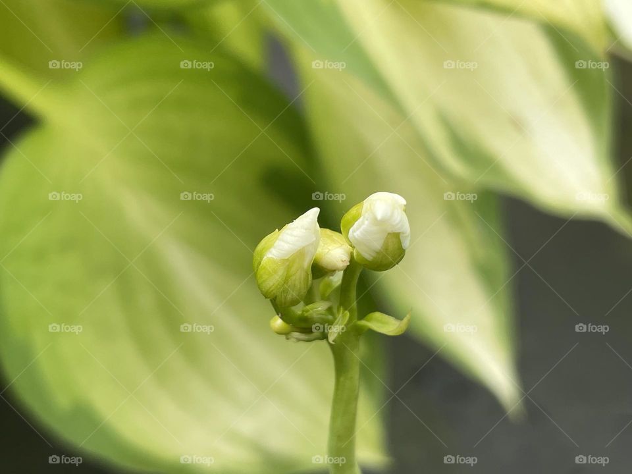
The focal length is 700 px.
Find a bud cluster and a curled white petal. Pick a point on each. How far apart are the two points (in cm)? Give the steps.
Bud cluster: pixel (324, 262), depth: about 9.1 cm
Curled white petal: pixel (380, 223), depth: about 8.6 cm
Difference across the image: about 0.8 cm
Depth difference = 9.1 - 8.6 = 0.5 cm
Straight-line distance = sqrt(difference across the image^2 + depth difference^2) = sqrt(0.8^2 + 0.5^2) = 0.9 cm
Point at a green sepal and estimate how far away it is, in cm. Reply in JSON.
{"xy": [383, 324], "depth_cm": 9.5}
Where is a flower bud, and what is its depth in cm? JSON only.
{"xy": [287, 260], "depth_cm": 8.8}
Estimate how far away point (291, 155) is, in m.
0.122
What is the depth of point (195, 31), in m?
0.119
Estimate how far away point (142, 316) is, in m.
0.122
